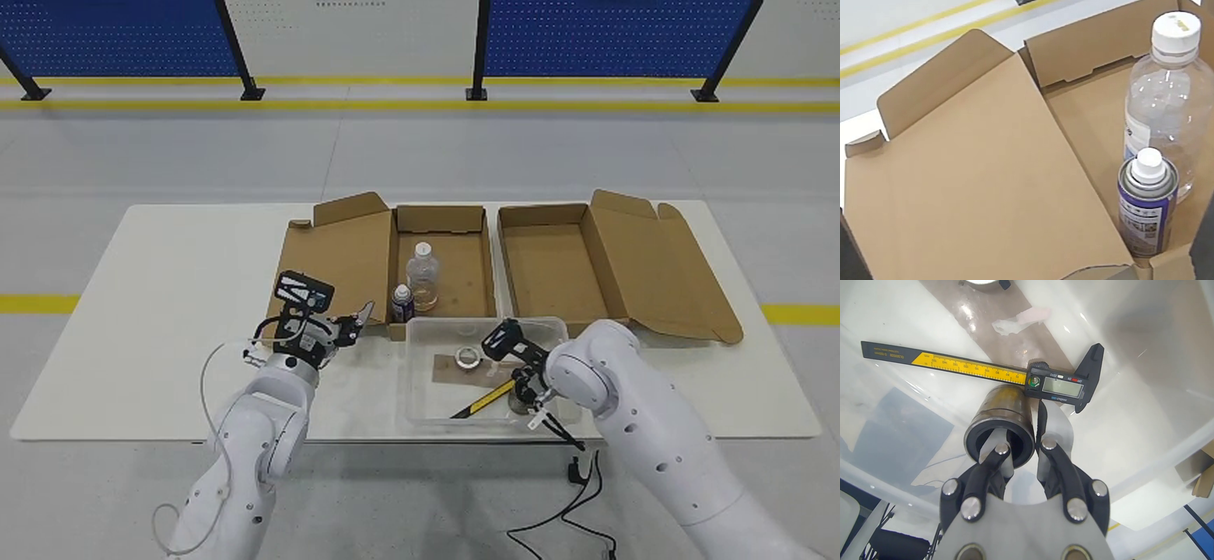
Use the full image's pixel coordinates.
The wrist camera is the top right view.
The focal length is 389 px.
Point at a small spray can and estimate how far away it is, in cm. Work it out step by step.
Position in the image: (1145, 206)
Opposite edges: (1118, 197), (1174, 208)
Span in the image = √((1174 - 1118)² + (208 - 197)²) = 57 px
Real span ≈ 4.2 cm
Distance from the camera = focal length · real span / span in the image = 389 · 4.2 / 57 = 28.7 cm
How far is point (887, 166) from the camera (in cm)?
48.5
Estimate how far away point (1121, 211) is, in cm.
31.0
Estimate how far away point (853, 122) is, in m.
0.571
